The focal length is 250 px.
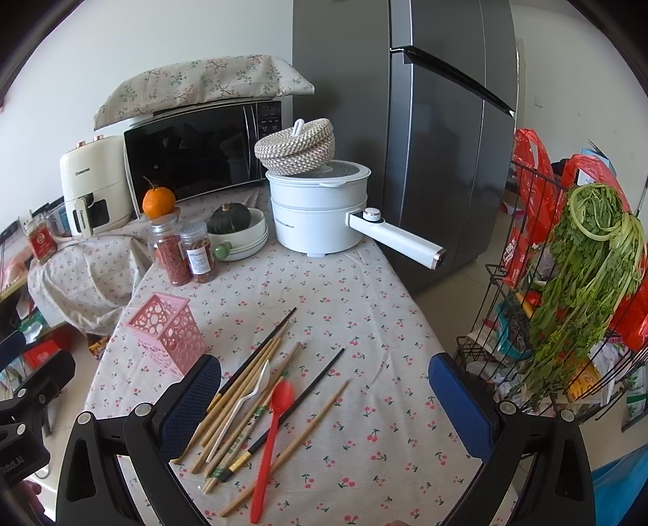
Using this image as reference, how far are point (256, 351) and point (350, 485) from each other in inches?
8.95

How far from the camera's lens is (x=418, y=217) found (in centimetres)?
65.3

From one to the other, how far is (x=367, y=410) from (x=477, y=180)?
0.88 m

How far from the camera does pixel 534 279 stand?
252 mm

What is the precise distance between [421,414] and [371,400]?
67 millimetres

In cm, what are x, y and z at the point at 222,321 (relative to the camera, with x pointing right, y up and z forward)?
(-17.8, -6.4, 40.1)

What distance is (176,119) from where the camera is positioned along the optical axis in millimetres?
440

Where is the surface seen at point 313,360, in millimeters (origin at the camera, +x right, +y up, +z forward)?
(-17, -108, 344)

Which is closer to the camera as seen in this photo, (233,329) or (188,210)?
(233,329)

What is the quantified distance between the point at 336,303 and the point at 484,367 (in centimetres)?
29.8

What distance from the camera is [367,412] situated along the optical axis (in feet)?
0.90

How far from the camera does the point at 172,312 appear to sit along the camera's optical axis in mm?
318

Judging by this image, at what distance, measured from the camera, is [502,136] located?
2.349 ft

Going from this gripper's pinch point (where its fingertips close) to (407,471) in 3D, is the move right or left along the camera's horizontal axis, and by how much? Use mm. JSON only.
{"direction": "right", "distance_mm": 88}

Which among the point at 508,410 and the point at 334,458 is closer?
the point at 508,410

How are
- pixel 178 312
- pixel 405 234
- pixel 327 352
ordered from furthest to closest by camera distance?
pixel 405 234 → pixel 327 352 → pixel 178 312

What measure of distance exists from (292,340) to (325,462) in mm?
191

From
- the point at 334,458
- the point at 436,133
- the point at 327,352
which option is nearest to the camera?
the point at 334,458

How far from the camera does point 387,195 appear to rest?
618 mm

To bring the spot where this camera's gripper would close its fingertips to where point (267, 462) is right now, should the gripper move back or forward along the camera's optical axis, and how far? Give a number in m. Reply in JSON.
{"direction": "forward", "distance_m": 0.085}

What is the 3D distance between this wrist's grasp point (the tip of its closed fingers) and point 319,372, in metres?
0.21

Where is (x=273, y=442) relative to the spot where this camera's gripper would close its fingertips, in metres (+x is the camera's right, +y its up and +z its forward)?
(-0.060, -0.141, 0.106)

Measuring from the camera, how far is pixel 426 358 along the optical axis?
1.091 ft

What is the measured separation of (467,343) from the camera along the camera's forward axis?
0.46 m

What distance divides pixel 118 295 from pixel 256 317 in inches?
21.47

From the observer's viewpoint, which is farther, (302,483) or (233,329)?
(233,329)

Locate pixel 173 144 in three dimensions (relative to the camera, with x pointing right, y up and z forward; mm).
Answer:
(-388, 359, 476)
